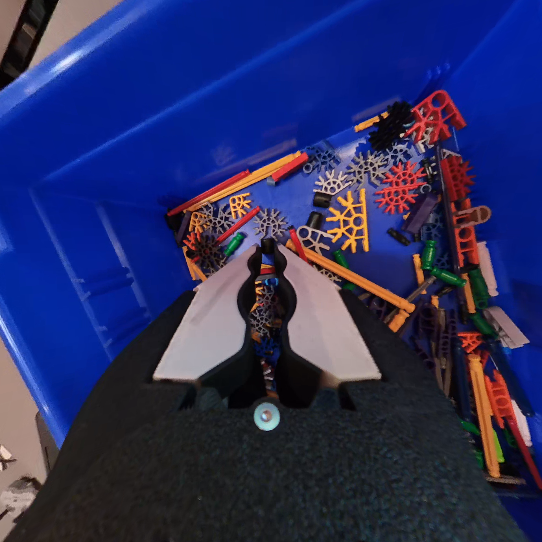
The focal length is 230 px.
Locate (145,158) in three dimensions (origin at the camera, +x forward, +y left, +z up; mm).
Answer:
(98, 54, 49)

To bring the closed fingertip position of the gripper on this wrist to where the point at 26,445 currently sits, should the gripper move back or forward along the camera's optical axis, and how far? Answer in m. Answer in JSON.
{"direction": "forward", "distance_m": 0.094}

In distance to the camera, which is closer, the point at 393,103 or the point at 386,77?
the point at 386,77

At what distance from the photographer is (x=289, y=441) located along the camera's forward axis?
47 millimetres

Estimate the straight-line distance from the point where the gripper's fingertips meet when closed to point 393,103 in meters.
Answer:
0.103

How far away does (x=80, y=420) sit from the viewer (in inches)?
2.13

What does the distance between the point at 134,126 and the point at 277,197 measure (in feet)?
0.287

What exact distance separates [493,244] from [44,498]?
0.638 feet

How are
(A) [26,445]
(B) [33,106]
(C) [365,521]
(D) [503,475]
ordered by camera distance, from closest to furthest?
1. (C) [365,521]
2. (B) [33,106]
3. (D) [503,475]
4. (A) [26,445]

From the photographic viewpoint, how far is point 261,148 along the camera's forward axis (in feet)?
0.403

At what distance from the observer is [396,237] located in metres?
0.138

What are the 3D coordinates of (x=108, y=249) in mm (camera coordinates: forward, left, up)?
(116, 83, 11)

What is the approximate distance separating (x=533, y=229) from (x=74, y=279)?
0.671 feet

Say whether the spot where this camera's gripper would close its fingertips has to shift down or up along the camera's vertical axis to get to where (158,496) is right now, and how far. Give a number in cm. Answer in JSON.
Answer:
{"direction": "down", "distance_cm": 5.5}

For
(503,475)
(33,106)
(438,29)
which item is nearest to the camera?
(33,106)

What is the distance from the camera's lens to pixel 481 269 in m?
0.132

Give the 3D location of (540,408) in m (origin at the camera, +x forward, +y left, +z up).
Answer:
(0.131, -0.155, -0.079)

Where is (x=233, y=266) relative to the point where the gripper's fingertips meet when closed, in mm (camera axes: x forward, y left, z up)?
(-41, 18, -13)

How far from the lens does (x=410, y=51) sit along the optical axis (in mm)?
89

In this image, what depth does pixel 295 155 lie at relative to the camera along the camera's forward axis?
0.456ft

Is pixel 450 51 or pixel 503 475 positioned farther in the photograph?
pixel 503 475

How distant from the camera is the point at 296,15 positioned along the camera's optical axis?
6.2cm

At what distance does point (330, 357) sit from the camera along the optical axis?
0.224ft

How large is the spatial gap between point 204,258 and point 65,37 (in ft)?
0.585

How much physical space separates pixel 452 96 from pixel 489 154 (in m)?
0.037

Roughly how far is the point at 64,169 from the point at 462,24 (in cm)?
15.9

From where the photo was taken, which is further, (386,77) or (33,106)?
(386,77)
